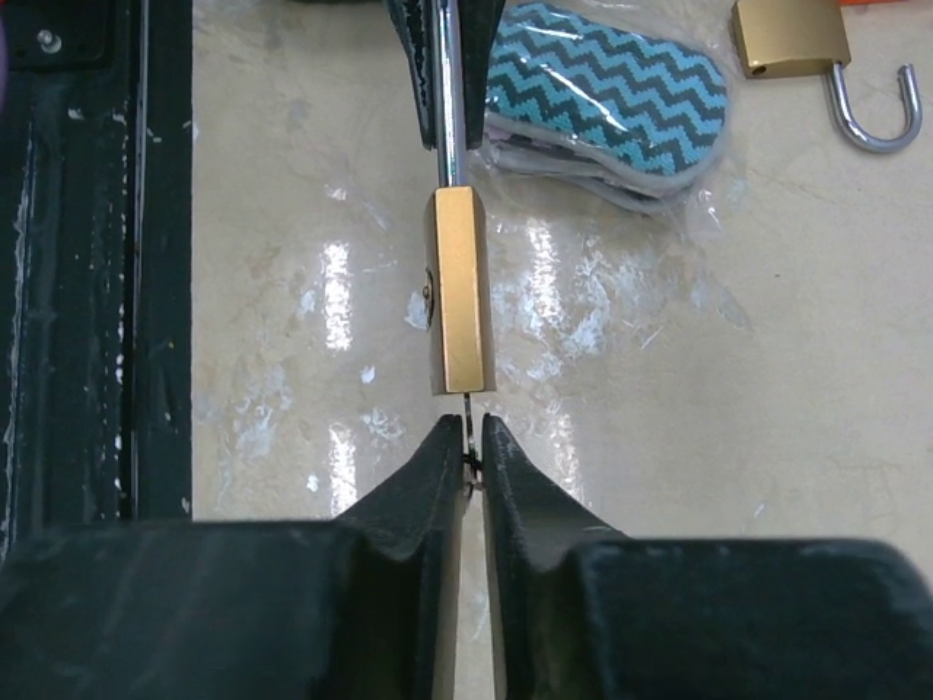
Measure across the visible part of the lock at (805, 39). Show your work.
Real size ≈ 6.8 cm
Edge pixels: (735, 39), (846, 39)
Apparent size = 846 − 735 = 111 px
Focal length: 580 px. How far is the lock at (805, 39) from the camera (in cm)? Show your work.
Depth = focal length × real size ÷ apparent size = 580 × 6.8 ÷ 111 = 35.5 cm
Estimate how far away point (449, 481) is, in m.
0.100
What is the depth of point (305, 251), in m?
0.356
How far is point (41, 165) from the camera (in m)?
0.365
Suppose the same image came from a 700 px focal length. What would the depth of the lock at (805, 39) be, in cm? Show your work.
Depth = focal length × real size ÷ apparent size = 700 × 6.8 ÷ 111 = 42.9 cm
